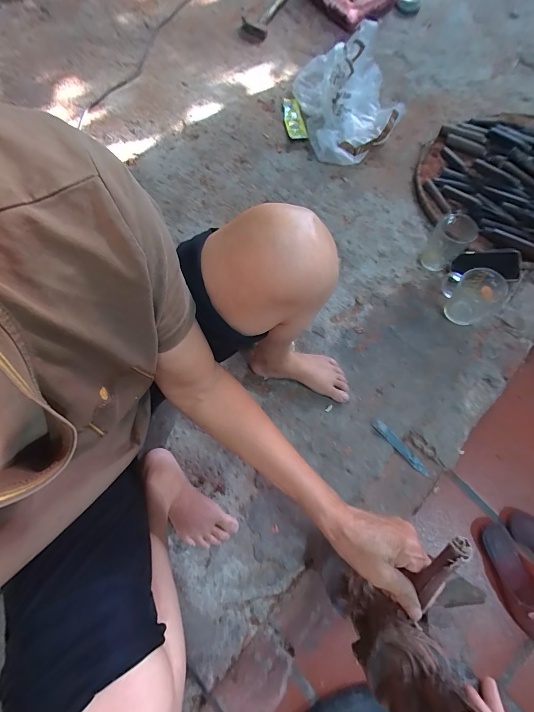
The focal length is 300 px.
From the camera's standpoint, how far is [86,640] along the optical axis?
27.1 centimetres

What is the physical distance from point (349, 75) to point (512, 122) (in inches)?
18.03

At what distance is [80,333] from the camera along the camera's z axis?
0.618 feet

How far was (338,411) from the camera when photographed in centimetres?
64.0

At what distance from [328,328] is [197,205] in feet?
1.514

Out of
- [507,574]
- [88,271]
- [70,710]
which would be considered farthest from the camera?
[507,574]

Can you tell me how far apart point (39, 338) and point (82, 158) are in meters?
0.101

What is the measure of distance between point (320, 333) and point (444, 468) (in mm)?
374

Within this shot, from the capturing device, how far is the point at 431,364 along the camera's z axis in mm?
645

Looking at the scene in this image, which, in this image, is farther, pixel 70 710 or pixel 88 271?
pixel 70 710

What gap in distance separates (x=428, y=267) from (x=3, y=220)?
2.565 feet

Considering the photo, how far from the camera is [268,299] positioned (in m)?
0.270

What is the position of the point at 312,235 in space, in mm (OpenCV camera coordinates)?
(38, -100, 247)

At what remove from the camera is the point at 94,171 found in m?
0.159

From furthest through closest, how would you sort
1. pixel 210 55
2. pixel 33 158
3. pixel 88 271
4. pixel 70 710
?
pixel 210 55, pixel 70 710, pixel 88 271, pixel 33 158

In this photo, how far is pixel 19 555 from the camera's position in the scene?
19.0 cm

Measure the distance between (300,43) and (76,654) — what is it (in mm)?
1370

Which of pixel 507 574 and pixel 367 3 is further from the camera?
pixel 367 3

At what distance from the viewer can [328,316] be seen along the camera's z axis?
27.80 inches

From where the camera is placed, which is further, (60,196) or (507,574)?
(507,574)

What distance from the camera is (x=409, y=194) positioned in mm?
797

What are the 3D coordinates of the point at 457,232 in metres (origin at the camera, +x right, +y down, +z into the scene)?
(0.413, -0.269, 0.649)

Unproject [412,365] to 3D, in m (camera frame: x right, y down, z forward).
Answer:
(0.317, 0.021, 0.650)
